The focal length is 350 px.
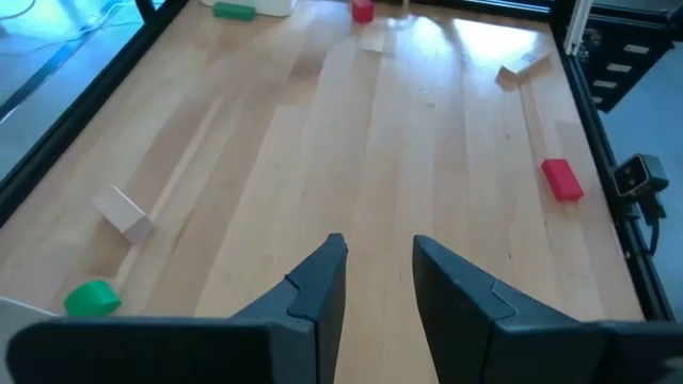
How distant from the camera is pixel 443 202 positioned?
1.437 feet

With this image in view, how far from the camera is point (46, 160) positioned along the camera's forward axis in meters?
0.423

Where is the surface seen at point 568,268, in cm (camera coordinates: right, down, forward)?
(26.1, 8.5, 40.0)

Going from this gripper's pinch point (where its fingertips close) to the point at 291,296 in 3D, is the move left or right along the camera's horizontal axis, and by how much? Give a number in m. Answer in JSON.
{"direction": "left", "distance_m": 0.021}

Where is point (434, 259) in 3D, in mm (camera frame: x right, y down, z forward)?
(23, 16, 88)

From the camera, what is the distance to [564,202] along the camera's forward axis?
0.454m

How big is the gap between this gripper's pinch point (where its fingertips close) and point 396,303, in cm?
27.1

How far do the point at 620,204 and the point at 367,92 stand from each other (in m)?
0.385

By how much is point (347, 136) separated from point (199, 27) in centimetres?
37.5

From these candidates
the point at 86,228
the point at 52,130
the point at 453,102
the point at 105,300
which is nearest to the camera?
the point at 105,300

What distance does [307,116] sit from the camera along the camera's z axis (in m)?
0.509

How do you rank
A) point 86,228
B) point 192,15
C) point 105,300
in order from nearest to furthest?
point 105,300, point 86,228, point 192,15

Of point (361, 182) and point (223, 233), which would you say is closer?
point (223, 233)

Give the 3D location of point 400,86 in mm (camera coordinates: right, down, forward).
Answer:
(91, -178, 564)

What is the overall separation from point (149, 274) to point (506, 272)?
0.388m

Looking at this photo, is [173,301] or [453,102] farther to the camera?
[453,102]

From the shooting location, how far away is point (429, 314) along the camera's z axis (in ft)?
0.291

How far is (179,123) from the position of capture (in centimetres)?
48.5

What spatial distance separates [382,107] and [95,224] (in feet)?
1.335

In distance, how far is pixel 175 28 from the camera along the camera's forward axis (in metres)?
0.618

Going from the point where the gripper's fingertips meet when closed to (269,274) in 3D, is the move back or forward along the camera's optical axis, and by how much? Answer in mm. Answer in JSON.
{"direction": "forward", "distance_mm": 258}

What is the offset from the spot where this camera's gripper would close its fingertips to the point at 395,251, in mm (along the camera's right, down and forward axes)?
(47, 44, 285)

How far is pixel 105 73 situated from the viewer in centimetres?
51.2

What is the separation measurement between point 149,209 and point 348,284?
9.73 inches

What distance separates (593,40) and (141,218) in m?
0.966

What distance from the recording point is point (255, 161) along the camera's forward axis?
45.4 cm

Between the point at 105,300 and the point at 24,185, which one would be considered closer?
the point at 105,300
